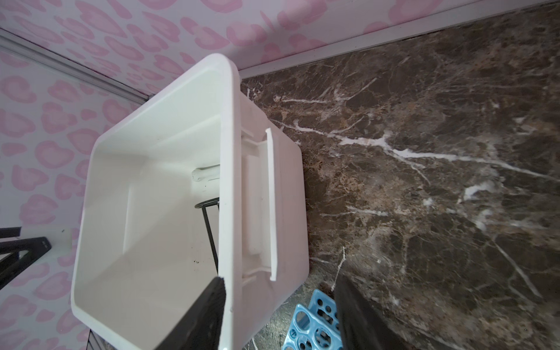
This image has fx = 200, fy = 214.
What's the distance from my viewpoint to point column 88, row 145? (in cm) Tell me briefly.
Answer: The camera is 60.1 centimeters from point column 88, row 145.
If I'm looking through this camera, how far away is point column 429, row 301? (in cm) Tell me briefly.
Answer: That's 19.7 centimeters.
What's the depth of point column 358, row 43 in this frame? (in cm) Tell me briefly.
Answer: 28.4 centimeters, roughly.
What distance is point column 45, row 63 from the camera at? (in cm) Tell me briefly.
Answer: Depth: 50.4 centimeters.
Which is the closer of the two, point column 233, row 31 or point column 47, row 320? Tell me briefly.
Answer: Point column 233, row 31 is in front.
